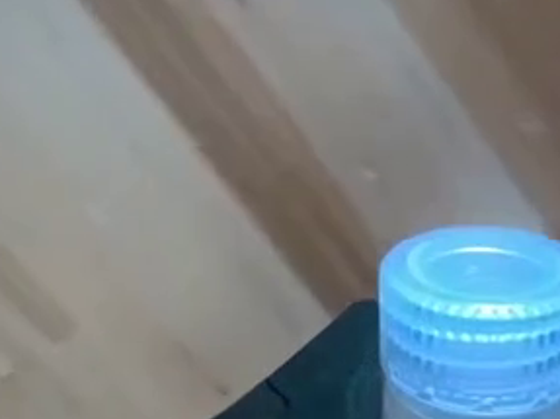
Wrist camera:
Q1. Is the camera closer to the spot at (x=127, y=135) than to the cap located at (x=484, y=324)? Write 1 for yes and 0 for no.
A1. 0

